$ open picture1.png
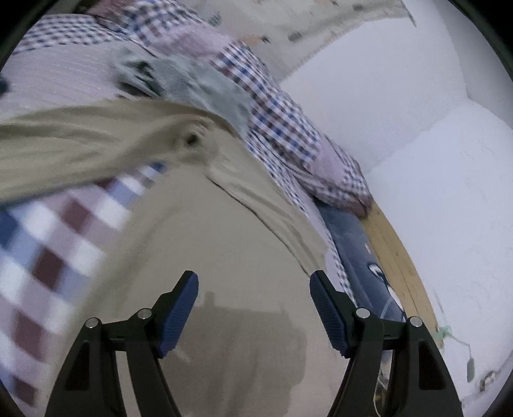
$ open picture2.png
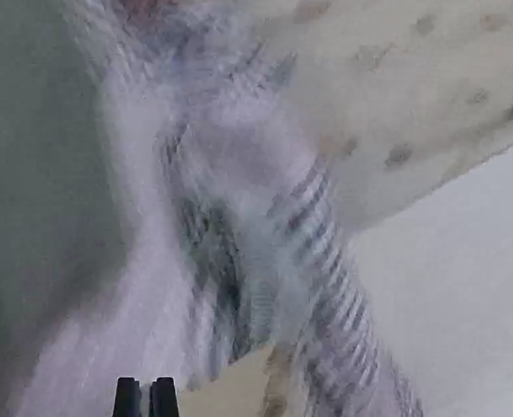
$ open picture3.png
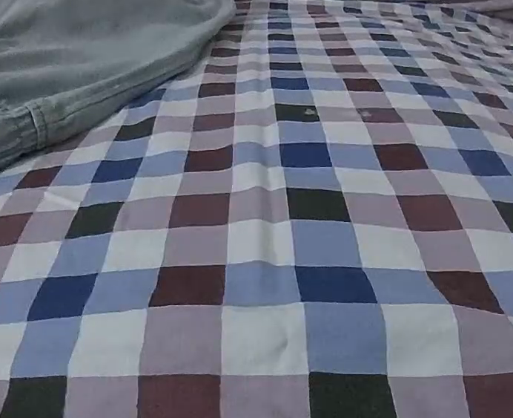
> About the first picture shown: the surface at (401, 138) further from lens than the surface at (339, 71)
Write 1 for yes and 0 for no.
1
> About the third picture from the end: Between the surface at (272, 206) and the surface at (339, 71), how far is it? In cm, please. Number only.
121.6
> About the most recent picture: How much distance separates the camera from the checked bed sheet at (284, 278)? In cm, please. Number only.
17.0
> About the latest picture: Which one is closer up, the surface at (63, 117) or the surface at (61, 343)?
surface at (61, 343)
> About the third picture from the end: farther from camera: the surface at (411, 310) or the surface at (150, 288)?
surface at (411, 310)
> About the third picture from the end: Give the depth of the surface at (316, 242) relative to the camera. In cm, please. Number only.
62.9
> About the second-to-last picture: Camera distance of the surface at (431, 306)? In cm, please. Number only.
155.8
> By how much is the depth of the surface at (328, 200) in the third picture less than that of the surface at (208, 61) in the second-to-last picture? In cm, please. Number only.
61.3
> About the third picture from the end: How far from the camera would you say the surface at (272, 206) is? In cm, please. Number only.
47.3
